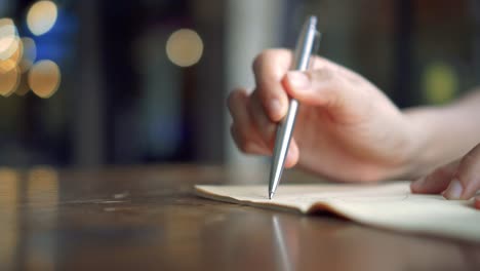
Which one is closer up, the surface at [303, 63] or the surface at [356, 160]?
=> surface at [303, 63]
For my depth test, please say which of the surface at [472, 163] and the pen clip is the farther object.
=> pen clip
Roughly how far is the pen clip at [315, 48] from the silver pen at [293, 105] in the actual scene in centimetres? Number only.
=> 7.6
